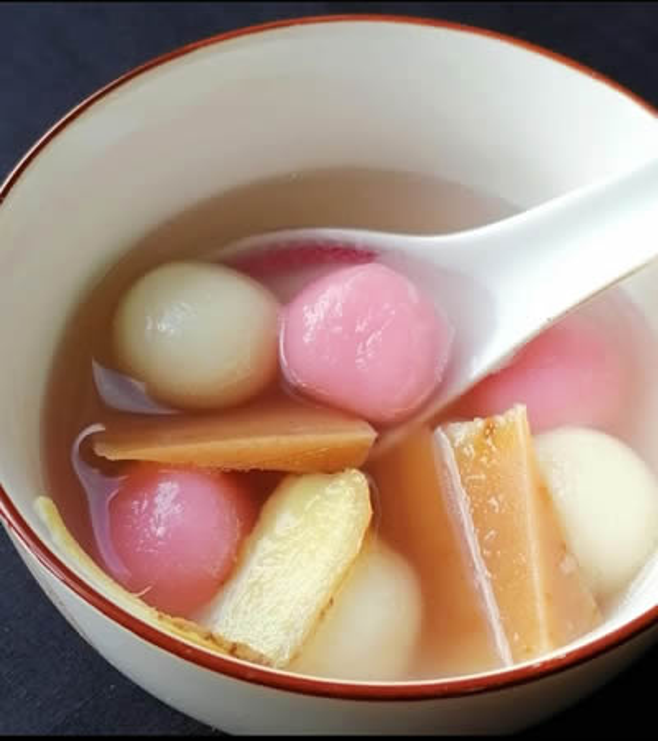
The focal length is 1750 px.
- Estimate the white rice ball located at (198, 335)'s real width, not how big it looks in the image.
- around 26 mm
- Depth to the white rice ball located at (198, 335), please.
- around 273 mm
